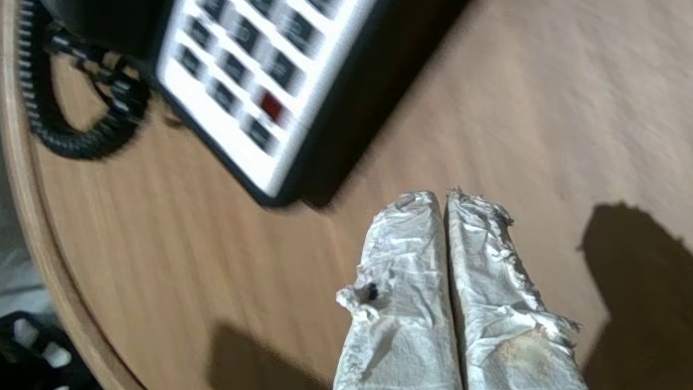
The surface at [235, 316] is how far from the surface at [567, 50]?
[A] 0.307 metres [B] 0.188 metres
B
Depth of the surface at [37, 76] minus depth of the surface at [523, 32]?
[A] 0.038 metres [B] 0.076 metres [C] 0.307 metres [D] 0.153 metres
D
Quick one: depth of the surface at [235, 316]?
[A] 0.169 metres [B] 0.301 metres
B
